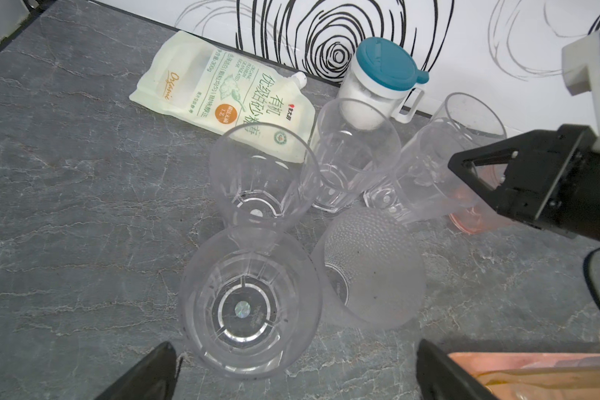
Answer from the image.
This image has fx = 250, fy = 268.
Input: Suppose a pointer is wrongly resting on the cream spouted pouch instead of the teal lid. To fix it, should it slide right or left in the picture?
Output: right
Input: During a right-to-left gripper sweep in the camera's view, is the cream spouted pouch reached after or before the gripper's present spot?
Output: after
